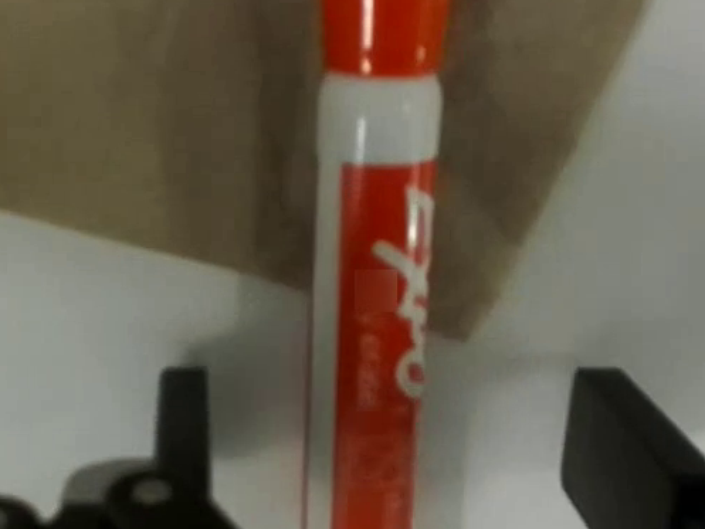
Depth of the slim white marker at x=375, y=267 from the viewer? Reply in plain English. It's about 14.7 cm away.
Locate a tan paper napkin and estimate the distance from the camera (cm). x=77, y=40, 13.9 cm
